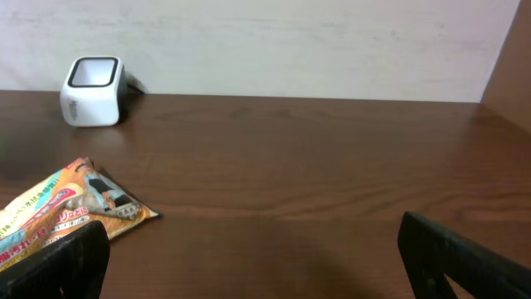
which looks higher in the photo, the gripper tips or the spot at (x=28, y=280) the gripper tips
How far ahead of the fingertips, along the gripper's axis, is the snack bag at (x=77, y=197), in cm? about 15.8 cm
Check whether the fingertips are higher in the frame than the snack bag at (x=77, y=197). no
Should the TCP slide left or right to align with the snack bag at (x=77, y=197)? left
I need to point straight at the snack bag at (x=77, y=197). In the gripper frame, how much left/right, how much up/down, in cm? left 17.0 cm / down 9.8 cm
